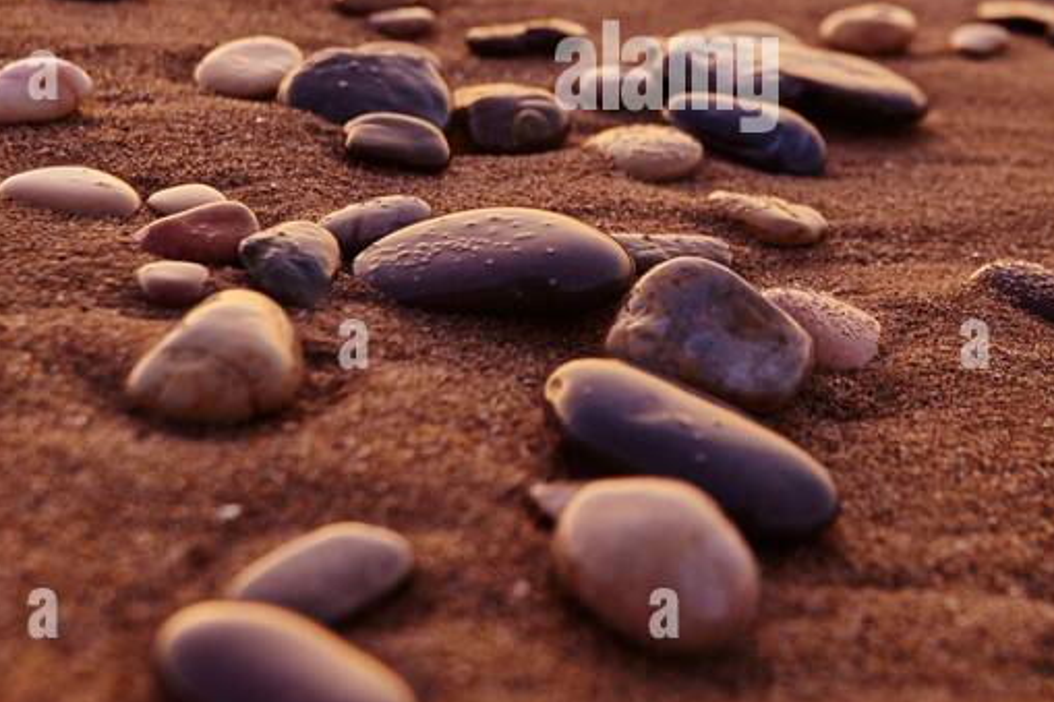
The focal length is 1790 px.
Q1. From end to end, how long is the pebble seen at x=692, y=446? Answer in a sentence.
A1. In real life, the pebble seen at x=692, y=446 is about 5.4 cm long.

